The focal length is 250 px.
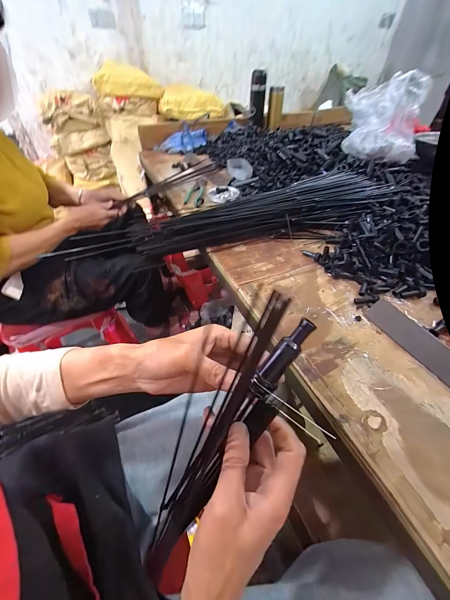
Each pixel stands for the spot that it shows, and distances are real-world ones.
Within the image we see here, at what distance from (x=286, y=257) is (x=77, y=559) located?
53.1 cm

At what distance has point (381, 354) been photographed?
365 mm

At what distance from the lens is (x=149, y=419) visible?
0.393 metres

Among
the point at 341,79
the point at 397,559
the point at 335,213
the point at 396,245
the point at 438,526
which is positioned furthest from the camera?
the point at 341,79

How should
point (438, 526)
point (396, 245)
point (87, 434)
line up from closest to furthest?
point (438, 526), point (87, 434), point (396, 245)

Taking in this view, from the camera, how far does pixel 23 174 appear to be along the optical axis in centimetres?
67.9

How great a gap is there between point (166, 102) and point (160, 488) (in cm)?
213.5

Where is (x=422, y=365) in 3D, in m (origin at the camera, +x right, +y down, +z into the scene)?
(0.272, 0.091, 0.352)

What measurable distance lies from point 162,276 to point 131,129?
53.09 inches

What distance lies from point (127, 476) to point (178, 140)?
1104 millimetres

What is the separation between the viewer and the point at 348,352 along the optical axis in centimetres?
37.0

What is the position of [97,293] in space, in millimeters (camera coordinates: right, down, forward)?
(-370, -19, 738)

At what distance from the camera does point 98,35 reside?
1.739 m

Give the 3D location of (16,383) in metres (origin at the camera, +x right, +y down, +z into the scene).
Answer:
(-0.243, 0.098, 0.297)

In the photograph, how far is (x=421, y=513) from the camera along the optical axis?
0.795ft

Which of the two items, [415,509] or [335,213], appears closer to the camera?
[415,509]

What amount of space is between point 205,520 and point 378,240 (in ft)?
1.750

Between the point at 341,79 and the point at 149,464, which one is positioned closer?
the point at 149,464

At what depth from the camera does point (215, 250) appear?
0.549 metres

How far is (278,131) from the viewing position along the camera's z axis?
98.5 centimetres

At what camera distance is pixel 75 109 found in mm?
1656

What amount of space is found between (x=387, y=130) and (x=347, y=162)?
143mm

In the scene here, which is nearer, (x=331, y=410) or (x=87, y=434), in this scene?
(x=331, y=410)
